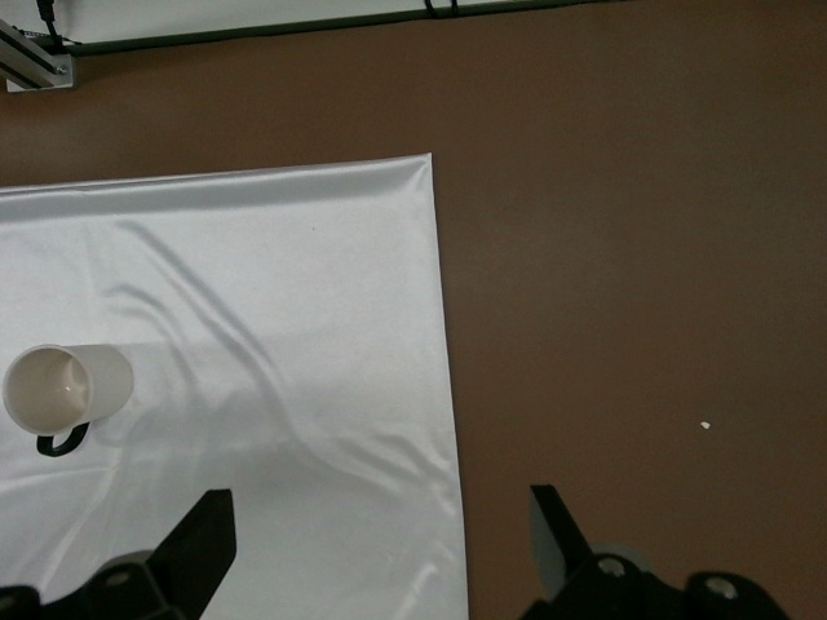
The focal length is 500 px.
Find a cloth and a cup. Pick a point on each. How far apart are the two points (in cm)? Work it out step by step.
Cloth: pixel (268, 300), depth ≈ 60.2 cm
Cup: pixel (58, 388), depth ≈ 58.7 cm
Offset across the image ≈ 26.6 cm
Depth offset = 60.2 - 58.7 = 1.5 cm
Distance = sqrt(offset across the image^2 + depth offset^2) = sqrt(26.6^2 + 1.5^2) = 26.6 cm
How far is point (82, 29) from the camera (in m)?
0.606
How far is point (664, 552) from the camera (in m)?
0.595
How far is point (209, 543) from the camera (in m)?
0.130
